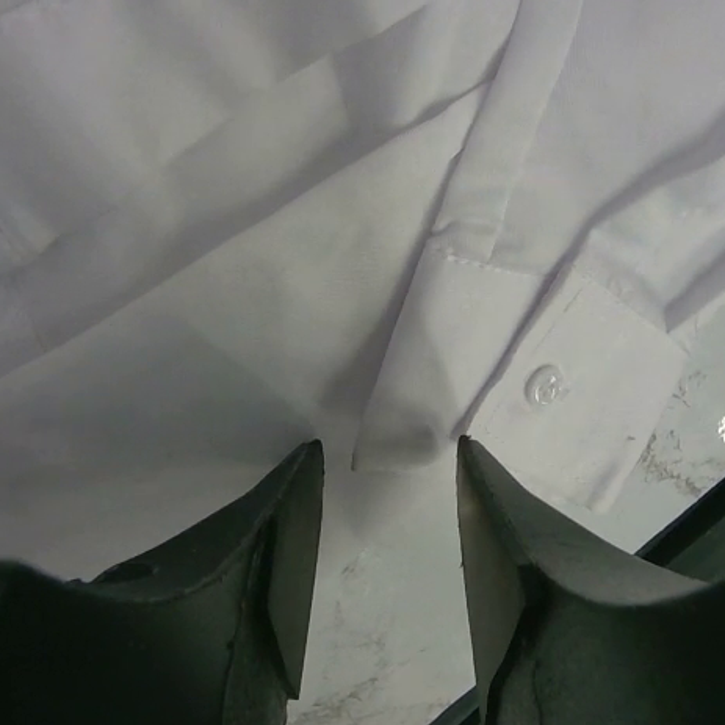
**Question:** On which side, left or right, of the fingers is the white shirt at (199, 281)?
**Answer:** left

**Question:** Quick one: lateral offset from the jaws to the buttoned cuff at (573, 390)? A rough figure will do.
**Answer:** right: 6cm

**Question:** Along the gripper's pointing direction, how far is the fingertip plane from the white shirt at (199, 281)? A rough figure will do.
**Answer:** approximately 1cm

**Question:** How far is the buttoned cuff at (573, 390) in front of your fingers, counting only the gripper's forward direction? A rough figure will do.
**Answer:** approximately 4cm

